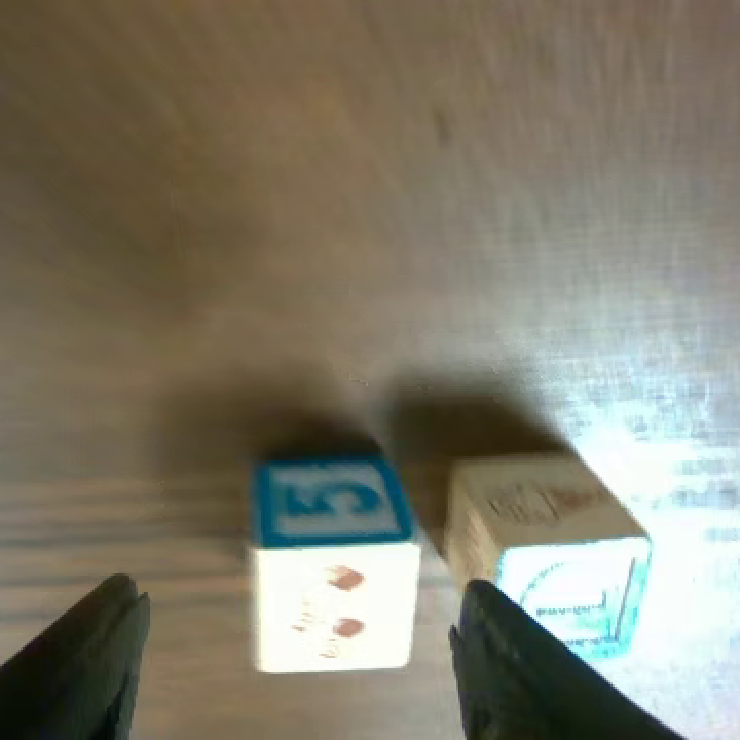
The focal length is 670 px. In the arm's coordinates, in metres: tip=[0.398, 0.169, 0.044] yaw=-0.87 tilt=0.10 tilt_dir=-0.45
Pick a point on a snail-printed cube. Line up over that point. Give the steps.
Snail-printed cube: at (336, 551)
Spot straight below the gripper: (283, 504)
Offset right in the image ≈ 0.009 m
Offset up in the image ≈ -0.005 m
Image right, in the arm's axes = (cos(yaw), sin(yaw)) = (cos(-0.87), sin(-0.87)) = (0.645, -0.764)
Image up, in the arm's axes = (-sin(yaw), cos(yaw)) = (0.764, 0.645)
Move = offset right · image right + offset up · image up = 0.009 · (0.645, -0.764) + (-0.005) · (0.764, 0.645) = (0.002, -0.010) m
New position = tip + move = (0.398, 0.169) + (0.002, -0.010) = (0.400, 0.159) m
Length of the move = √(0.002² + (-0.010)²) = 0.010 m
Lined up before moving (within 0.02 m)? 0.010 < 0.02, so yes
